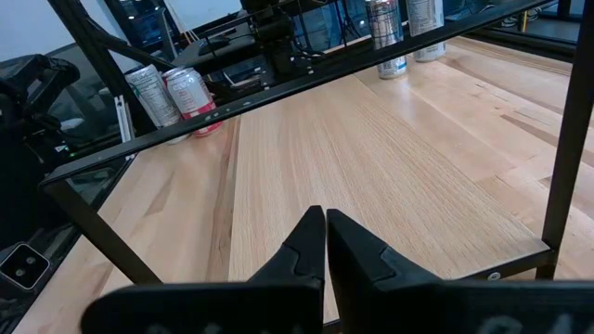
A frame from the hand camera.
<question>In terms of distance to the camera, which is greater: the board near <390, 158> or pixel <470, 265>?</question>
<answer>The board near <390, 158></answer>
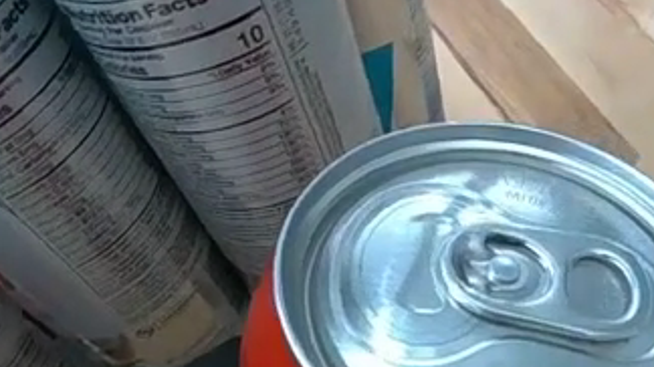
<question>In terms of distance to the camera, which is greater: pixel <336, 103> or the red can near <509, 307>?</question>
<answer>Pixel <336, 103></answer>
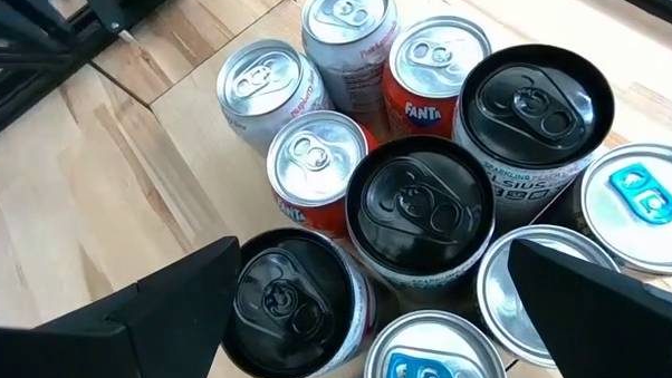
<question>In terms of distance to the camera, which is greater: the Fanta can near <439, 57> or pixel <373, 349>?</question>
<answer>The Fanta can near <439, 57></answer>
